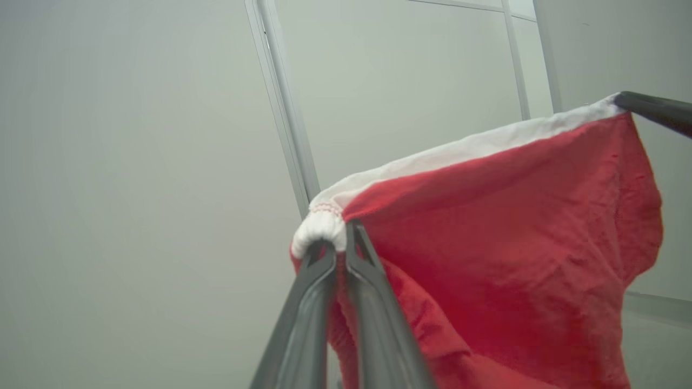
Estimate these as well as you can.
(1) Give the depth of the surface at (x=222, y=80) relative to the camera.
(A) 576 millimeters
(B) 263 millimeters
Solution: (A)
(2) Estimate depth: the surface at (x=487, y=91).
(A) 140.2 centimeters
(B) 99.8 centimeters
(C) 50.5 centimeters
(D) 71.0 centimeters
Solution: (B)
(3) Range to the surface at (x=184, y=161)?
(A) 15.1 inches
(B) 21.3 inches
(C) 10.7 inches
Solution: (B)
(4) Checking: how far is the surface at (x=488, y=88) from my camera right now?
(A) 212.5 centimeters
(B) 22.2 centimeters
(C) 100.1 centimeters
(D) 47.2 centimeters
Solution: (C)
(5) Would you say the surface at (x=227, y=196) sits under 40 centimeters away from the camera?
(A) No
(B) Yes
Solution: (A)
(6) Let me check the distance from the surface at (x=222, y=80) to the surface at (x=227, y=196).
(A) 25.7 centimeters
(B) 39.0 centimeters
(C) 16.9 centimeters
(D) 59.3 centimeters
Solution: (A)
